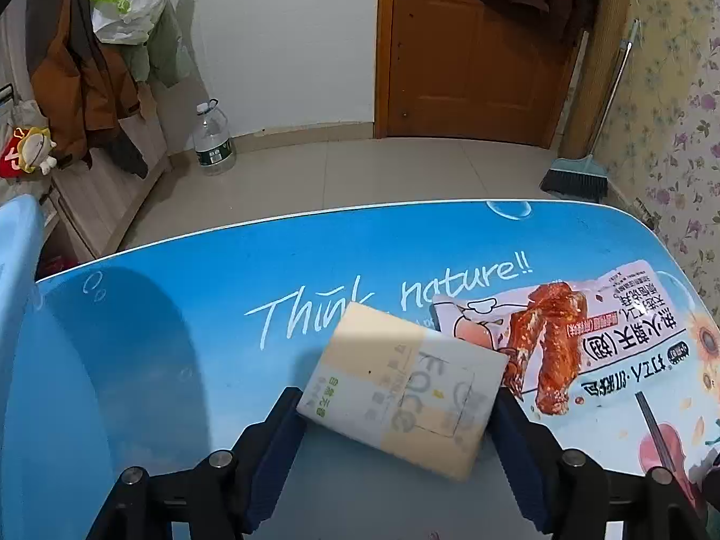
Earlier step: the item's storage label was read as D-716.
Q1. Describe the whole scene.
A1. A two-fingered black gripper is over a blue printed table, with a soft pack between its fingers and a snack packet nearby. Behind the table is a room with a tiled floor, a brown door, hanging clothes and some household items along the walls.

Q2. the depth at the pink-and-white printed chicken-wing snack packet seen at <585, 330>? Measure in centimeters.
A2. about 14.4 centimeters

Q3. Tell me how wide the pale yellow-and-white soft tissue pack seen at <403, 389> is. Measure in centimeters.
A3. about 6.1 centimeters

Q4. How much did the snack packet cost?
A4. I can't tell from the photo.

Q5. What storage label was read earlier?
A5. D-716

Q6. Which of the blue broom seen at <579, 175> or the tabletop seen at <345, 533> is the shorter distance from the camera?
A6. the tabletop

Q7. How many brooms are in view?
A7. There is one broom in view.

